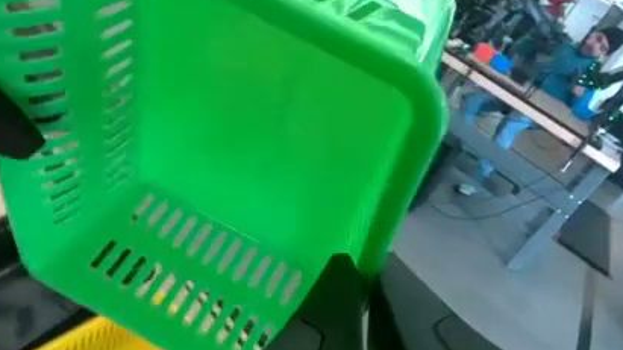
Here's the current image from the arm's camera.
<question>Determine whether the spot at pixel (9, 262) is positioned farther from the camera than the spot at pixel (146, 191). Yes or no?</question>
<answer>yes</answer>
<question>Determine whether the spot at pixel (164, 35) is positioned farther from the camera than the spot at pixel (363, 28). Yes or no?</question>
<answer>yes</answer>
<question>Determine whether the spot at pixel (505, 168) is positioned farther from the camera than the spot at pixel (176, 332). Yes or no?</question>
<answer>yes</answer>
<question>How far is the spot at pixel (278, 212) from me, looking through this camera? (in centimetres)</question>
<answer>19.2cm</answer>
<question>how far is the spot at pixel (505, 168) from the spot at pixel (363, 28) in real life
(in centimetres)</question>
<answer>340.1cm</answer>
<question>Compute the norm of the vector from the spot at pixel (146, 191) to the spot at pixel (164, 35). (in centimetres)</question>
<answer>7.2cm</answer>
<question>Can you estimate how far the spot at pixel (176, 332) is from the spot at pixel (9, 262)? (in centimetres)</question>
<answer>38.8cm</answer>
